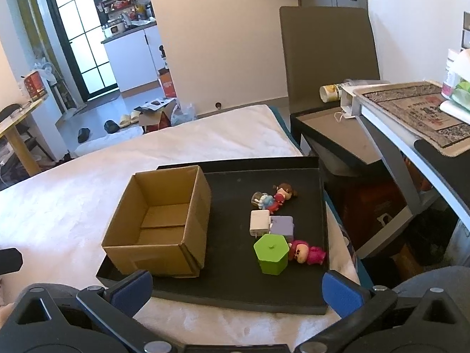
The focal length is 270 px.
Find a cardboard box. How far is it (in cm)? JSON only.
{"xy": [157, 232], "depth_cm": 55.6}
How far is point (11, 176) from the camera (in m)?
1.39
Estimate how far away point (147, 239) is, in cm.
54.7
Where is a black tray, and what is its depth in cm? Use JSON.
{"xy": [231, 280], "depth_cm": 45.9}
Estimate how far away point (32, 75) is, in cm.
95.6
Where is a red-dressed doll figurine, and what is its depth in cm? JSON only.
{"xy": [300, 251], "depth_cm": 43.5}
